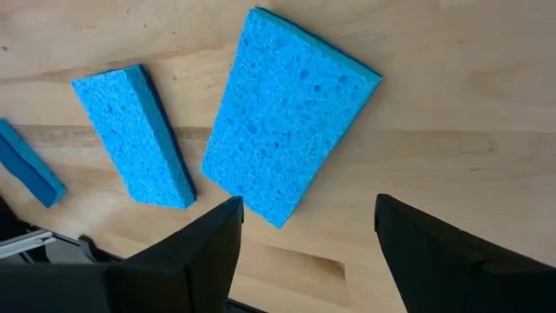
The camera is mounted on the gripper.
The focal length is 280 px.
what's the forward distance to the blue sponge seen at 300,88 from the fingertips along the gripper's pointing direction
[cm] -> 2.7
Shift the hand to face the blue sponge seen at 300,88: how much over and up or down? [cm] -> left 0.2, up 4.1
